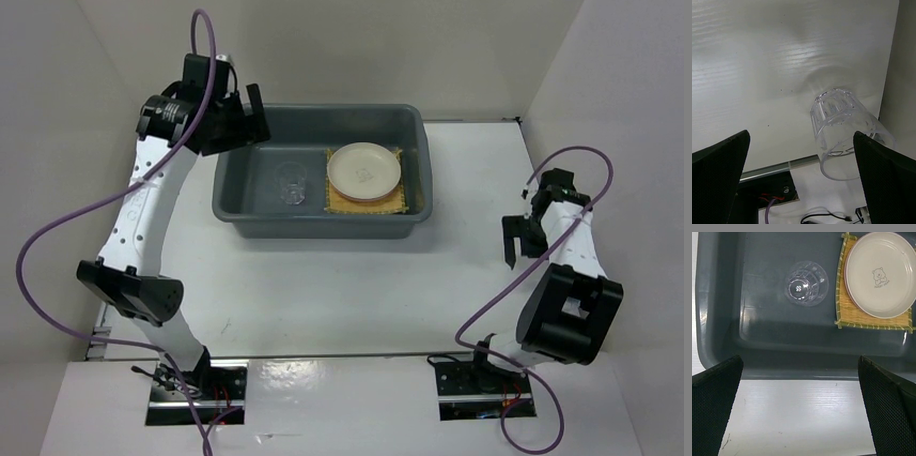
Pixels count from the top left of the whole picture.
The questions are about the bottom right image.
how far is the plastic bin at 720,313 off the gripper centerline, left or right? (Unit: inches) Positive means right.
-5.4
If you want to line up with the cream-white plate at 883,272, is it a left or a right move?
right
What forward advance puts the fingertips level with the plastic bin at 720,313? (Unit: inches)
6.0
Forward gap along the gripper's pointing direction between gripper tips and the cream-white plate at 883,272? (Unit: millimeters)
337
